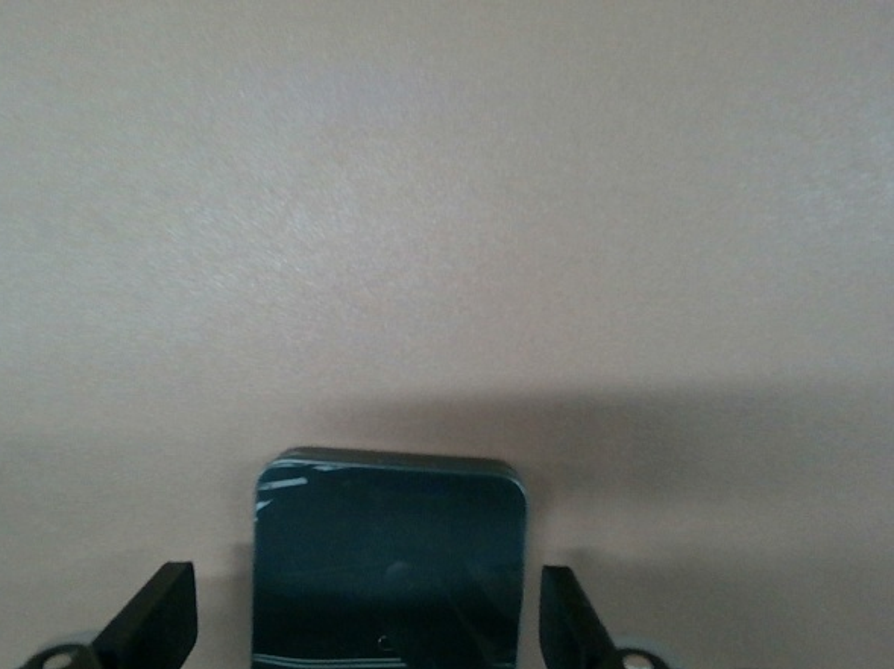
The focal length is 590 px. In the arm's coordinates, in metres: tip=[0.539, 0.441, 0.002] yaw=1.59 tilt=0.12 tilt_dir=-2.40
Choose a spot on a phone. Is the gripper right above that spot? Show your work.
Phone: pixel (389, 584)
Going straight down, the gripper lands at: (373, 580)
Error right in the picture ≈ 0.006 m
Error up in the picture ≈ 0.001 m
Picture right, in the arm's axes = (cos(yaw), sin(yaw)) = (cos(1.59), sin(1.59)) = (-0.019, 1.000)
Picture up, in the arm's axes = (-sin(yaw), cos(yaw)) = (-1.000, -0.019)
Move = error right × picture right + error up × picture up = 0.006 × (-0.019, 1.000) + 0.001 × (-1.000, -0.019) = (-0.001, 0.006) m
New position = tip + move = (0.539, 0.441) + (-0.001, 0.006) = (0.538, 0.447) m
Length of the move = √((-0.001)² + 0.006²) = 0.006 m
Lined up (within 0.02 m)? 0.006 < 0.02, so yes
